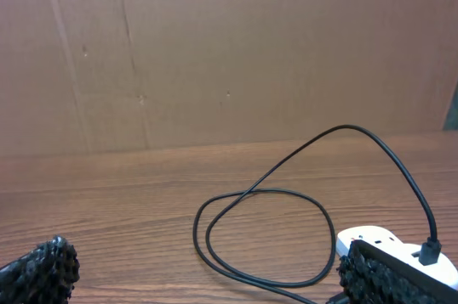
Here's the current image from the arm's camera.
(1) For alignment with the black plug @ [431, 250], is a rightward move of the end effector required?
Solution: Yes.
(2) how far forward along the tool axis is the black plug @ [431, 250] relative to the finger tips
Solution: 105 millimetres.
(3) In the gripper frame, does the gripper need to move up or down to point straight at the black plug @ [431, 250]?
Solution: Down.
